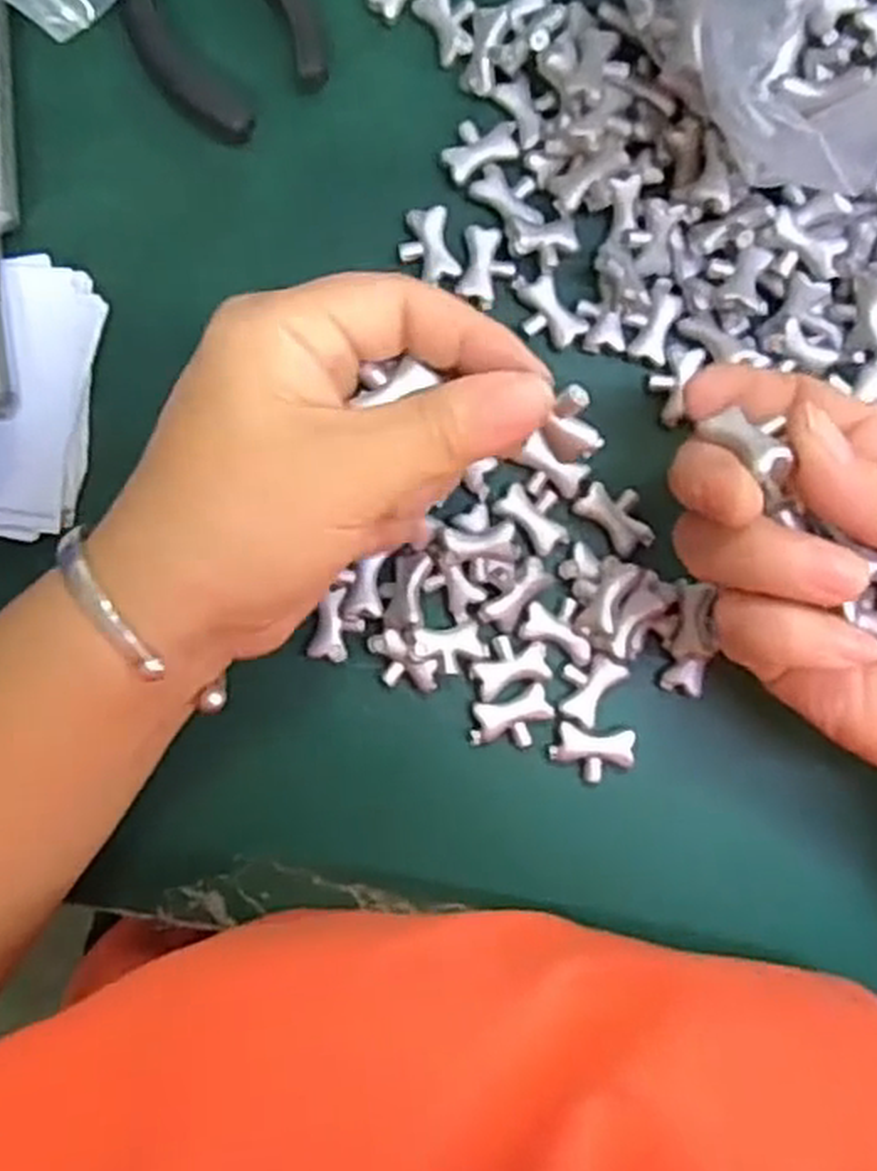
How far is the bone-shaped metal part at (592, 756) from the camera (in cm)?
30.3
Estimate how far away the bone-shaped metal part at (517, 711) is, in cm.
30.3
